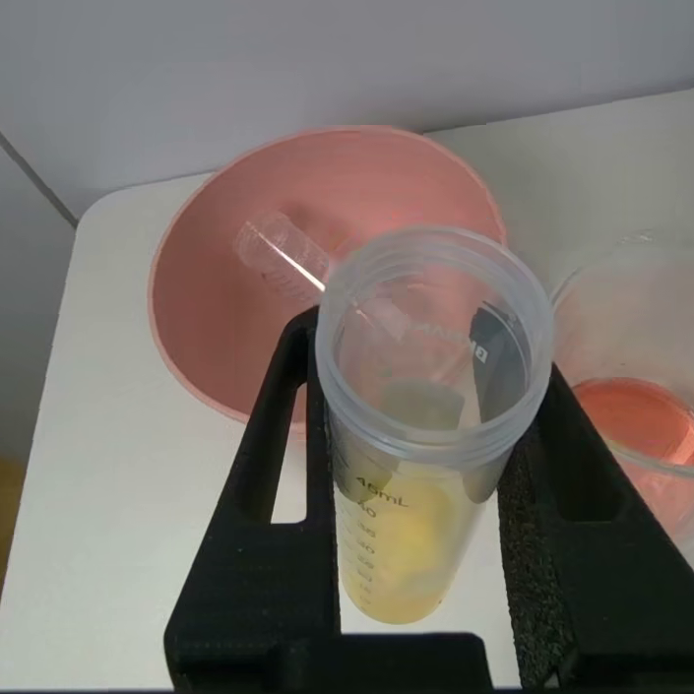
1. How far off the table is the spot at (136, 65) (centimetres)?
about 8.6cm
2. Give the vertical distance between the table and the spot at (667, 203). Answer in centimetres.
about 0.0cm
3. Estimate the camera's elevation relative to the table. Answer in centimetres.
about 28.5cm
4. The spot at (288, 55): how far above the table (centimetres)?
about 7.1cm
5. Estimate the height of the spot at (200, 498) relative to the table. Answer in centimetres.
about 0.0cm
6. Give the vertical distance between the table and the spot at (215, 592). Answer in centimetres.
about 21.5cm
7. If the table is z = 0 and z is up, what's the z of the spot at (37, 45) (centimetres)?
about 10.9cm
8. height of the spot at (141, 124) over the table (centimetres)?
about 4.9cm
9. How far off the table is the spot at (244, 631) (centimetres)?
about 21.7cm
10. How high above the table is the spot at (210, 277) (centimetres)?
about 4.9cm
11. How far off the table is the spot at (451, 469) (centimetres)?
about 19.5cm
